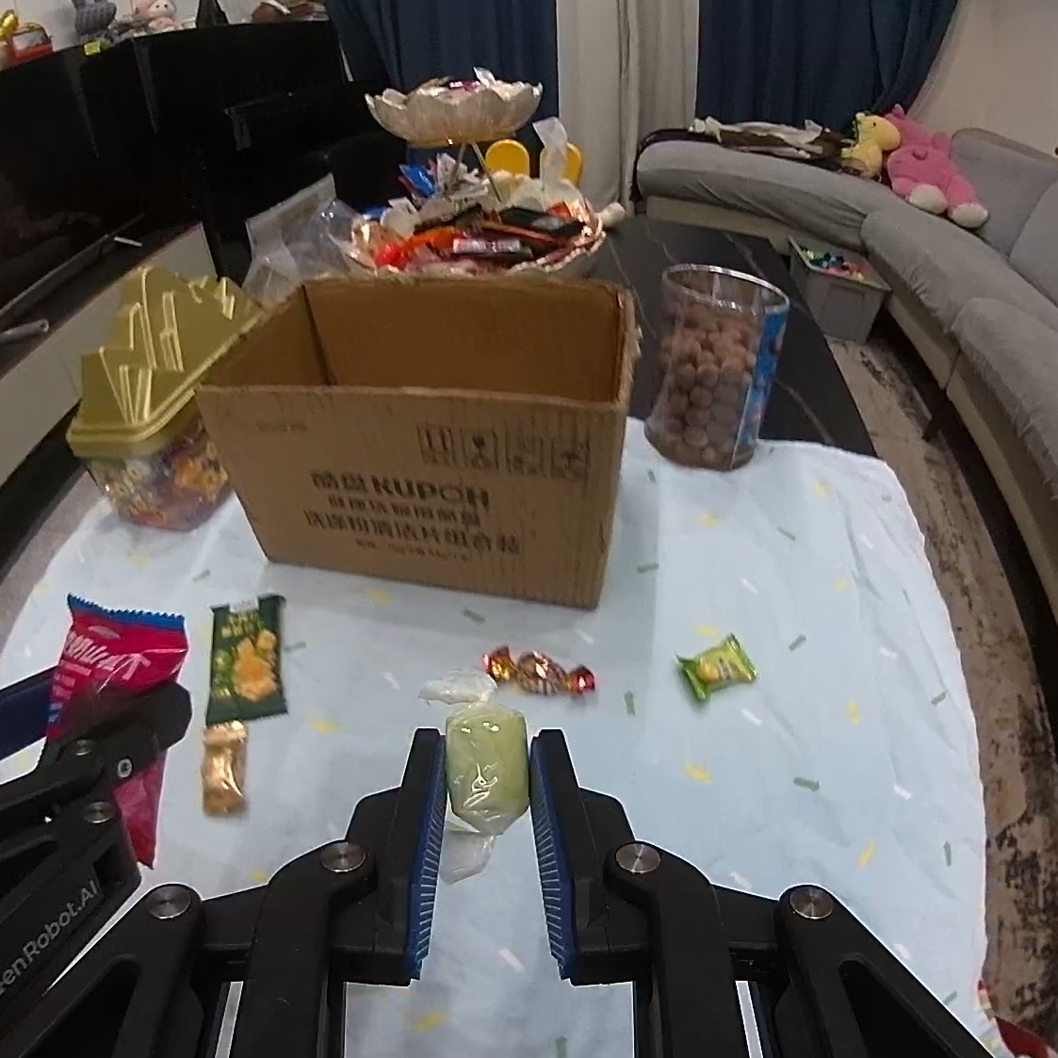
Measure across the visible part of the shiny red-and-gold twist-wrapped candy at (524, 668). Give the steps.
Real size ≈ 6.3 cm
Edge pixels: (484, 657), (594, 689)
Size in the image = √((594 - 484)² + (689 - 657)²) = 115 px
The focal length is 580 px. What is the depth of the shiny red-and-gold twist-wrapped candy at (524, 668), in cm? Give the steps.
Distance = focal length × real size / size in the image = 580 × 6.3 / 115 = 31.8 cm
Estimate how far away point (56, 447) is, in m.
1.089
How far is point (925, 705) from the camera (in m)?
0.285
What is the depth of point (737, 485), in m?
0.414
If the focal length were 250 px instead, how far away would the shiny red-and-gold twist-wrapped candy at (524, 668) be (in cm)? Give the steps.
Distance = focal length × real size / size in the image = 250 × 6.3 / 115 = 13.7 cm
